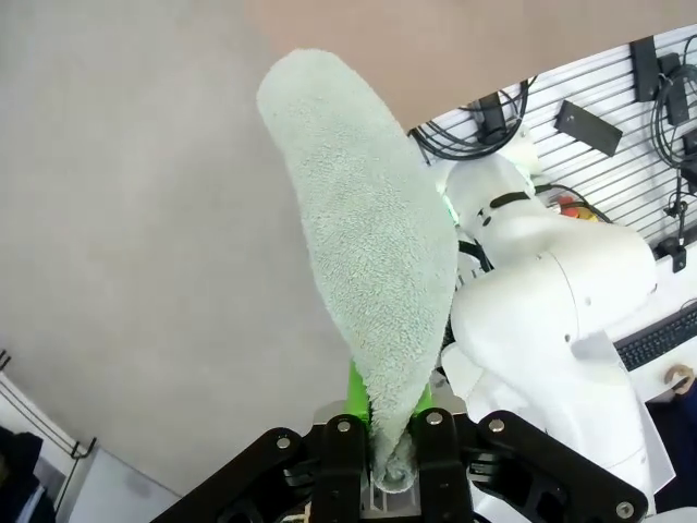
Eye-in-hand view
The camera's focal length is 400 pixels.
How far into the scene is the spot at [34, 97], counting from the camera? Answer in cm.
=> 121.6 centimetres.
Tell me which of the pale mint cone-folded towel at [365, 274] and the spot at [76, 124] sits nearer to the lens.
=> It's the pale mint cone-folded towel at [365, 274].
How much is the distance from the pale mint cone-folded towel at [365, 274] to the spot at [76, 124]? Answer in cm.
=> Best guess: 173.0 centimetres.
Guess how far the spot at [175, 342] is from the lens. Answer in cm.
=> That's 195.0 centimetres.
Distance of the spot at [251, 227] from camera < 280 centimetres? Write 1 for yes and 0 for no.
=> 1
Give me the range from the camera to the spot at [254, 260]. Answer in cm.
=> 166.7 centimetres or so.
